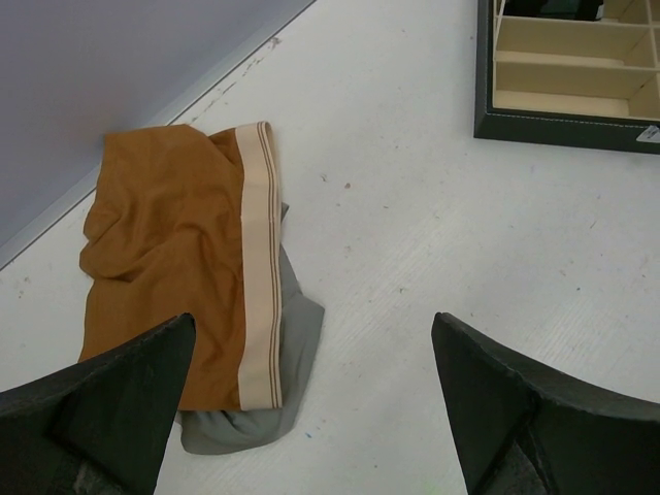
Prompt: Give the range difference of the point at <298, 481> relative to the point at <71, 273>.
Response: I'd say -2.7 in.

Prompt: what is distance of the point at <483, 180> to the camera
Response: 16.8 in, roughly.

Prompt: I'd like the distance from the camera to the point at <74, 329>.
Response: It's roughly 15.7 in from the lens.

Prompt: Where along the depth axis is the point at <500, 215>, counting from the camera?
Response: Depth: 16.3 in.

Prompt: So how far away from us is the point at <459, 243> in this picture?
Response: The camera is 16.0 in from the point at <459, 243>.

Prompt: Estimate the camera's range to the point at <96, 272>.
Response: Roughly 15.6 in.

